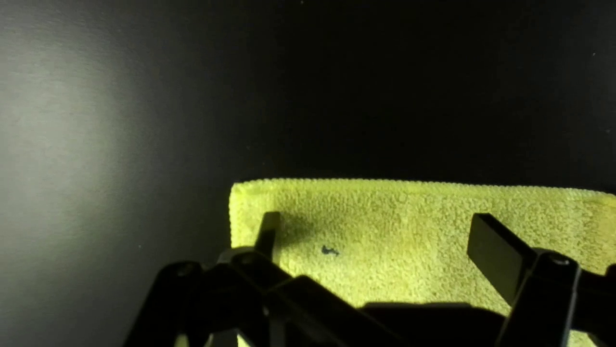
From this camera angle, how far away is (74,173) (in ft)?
0.508

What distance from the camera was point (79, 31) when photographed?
138 millimetres

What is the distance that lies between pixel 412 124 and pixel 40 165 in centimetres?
16.3

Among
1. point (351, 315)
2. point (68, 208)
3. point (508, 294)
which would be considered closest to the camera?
point (351, 315)

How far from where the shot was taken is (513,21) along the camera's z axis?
0.485 ft

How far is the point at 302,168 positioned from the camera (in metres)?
0.161

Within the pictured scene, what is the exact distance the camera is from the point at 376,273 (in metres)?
0.170

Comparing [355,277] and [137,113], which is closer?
[137,113]

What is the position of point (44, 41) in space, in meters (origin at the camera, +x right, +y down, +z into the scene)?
(-0.104, -0.052, 0.138)

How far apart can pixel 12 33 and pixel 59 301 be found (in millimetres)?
123

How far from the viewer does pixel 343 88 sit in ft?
0.497

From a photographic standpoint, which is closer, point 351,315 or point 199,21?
point 351,315

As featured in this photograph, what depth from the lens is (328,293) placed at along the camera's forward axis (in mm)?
91

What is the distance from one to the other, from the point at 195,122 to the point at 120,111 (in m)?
0.031

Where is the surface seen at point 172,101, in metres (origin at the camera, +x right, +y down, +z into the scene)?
(-0.058, -0.031, 0.148)

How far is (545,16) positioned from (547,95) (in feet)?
0.110

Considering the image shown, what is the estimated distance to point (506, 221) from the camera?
6.69 inches

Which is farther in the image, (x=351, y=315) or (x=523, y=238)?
(x=523, y=238)

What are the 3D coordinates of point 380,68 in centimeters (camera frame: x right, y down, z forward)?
(3.0, -4.5, 15.0)

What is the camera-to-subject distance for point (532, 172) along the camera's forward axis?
169mm

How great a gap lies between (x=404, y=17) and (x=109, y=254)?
17.0 centimetres

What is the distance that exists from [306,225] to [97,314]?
0.378ft

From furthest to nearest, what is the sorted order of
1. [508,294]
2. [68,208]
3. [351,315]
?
[68,208] → [508,294] → [351,315]
